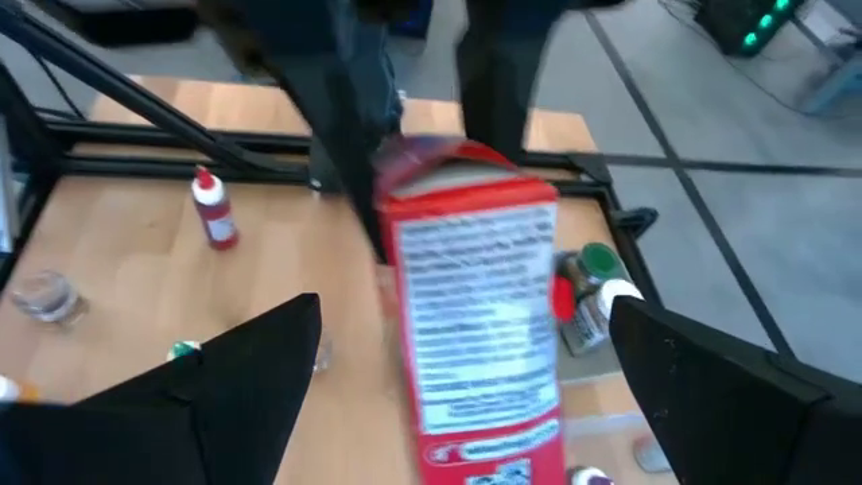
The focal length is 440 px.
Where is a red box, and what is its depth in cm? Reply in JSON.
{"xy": [468, 210], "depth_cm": 9.6}
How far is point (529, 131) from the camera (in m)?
0.72
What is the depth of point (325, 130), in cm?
11.1
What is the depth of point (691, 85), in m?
2.60
